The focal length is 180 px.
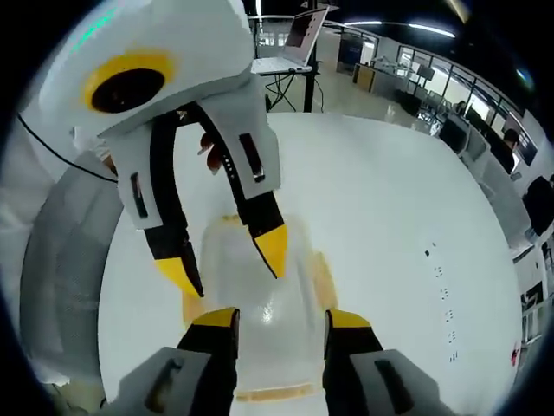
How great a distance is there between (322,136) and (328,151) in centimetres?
7.0

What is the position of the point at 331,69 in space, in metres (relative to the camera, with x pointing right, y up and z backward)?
(1.556, 4.497, -3.837)

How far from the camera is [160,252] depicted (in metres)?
0.105

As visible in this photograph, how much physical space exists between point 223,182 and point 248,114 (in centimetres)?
26.2

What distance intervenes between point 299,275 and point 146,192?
203 mm

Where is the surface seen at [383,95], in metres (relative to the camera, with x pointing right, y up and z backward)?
(2.551, 3.073, -3.113)

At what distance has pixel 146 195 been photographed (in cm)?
8.5

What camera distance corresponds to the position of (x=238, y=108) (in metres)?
0.077

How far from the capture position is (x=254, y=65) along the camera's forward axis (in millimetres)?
457

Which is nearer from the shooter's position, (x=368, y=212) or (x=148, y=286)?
(x=148, y=286)

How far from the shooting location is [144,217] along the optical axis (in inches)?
3.54

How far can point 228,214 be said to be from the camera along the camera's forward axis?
0.286 meters

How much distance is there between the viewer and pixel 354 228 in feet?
0.907

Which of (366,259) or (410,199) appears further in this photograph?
(410,199)

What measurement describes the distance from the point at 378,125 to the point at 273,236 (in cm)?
64.3

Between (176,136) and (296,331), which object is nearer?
(296,331)

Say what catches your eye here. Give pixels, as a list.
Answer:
- laptop (290, 39)
- side latch (192, 305)

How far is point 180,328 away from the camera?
0.186 m
